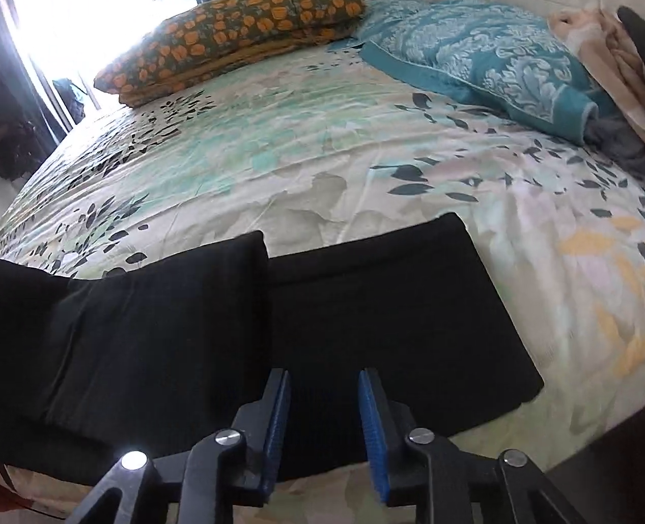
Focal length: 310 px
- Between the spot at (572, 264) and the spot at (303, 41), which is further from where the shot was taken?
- The spot at (303, 41)
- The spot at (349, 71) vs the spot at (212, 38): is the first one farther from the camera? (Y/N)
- N
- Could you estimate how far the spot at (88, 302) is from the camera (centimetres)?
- 20.9 cm
